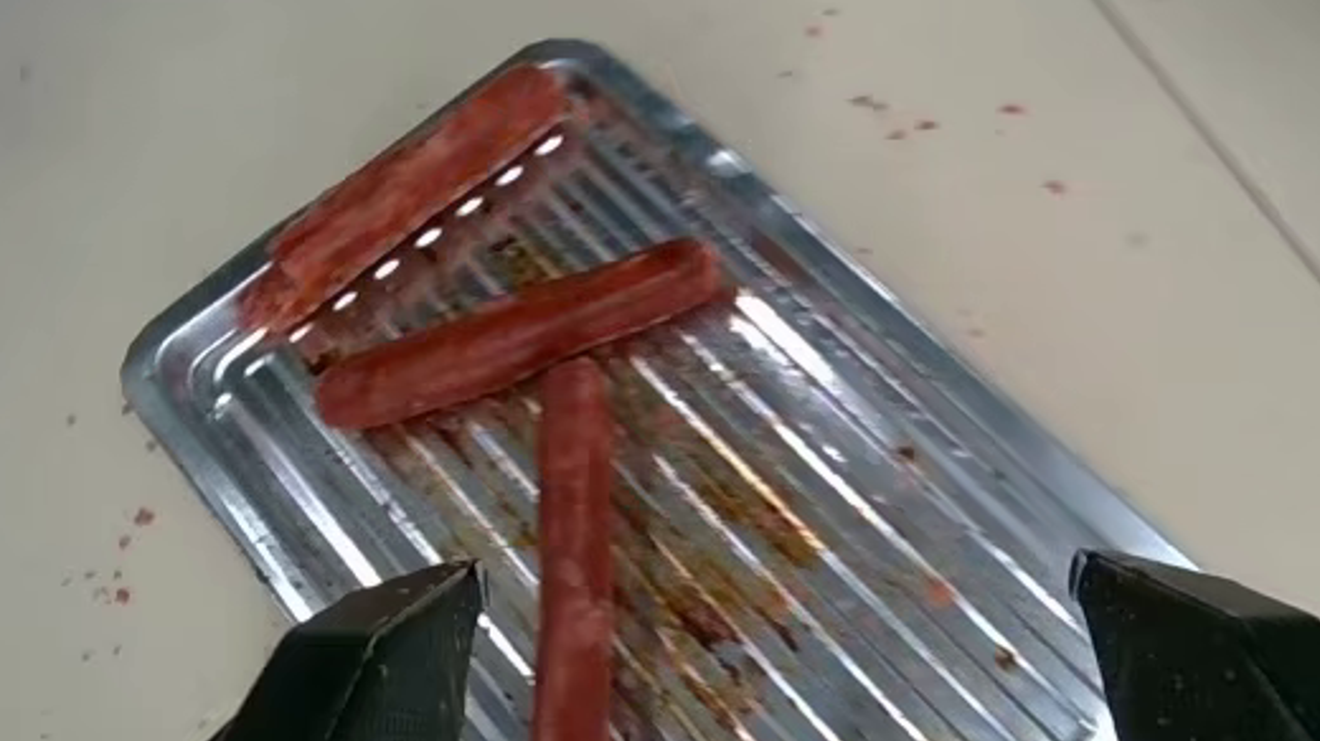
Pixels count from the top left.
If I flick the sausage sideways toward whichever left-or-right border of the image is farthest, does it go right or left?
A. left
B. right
B.
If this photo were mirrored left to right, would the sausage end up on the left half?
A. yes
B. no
B.
